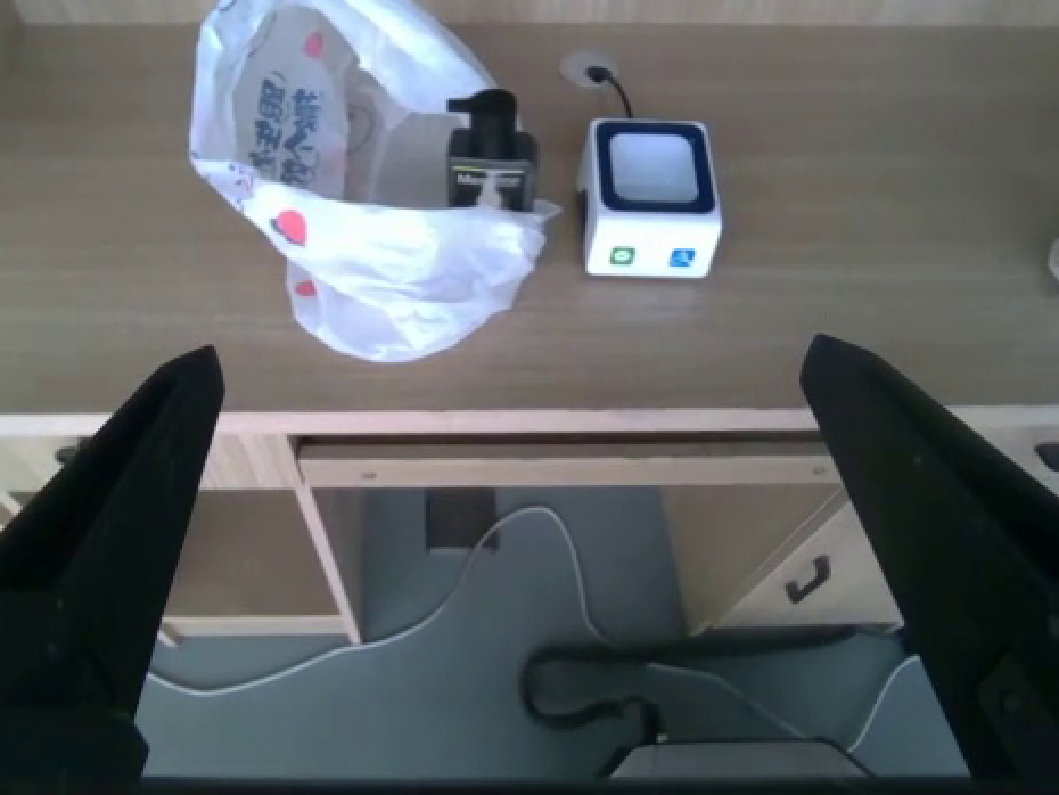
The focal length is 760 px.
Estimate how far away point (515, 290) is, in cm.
56.9
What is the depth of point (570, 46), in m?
0.766
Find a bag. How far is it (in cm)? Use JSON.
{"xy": [331, 67], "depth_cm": 64.4}
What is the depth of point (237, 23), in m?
0.556
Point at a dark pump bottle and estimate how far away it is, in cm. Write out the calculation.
Location: (493, 149)
Edges: (449, 150), (536, 150)
Span in the image = 536 - 449 = 87 px
Real span ~ 6.0 cm
Distance from the camera = focal length * real span / span in the image = 760 * 6.0 / 87 = 52.4 cm
